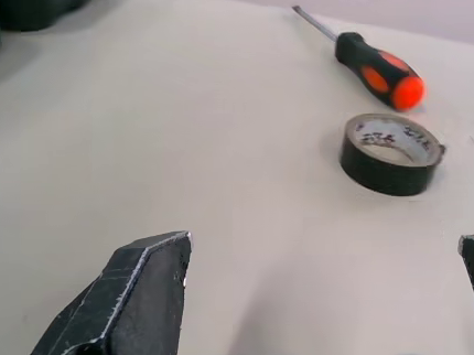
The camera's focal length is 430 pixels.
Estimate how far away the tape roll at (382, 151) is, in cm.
21.3
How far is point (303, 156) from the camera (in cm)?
23.3
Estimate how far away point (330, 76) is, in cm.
32.2
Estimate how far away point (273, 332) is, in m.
0.147
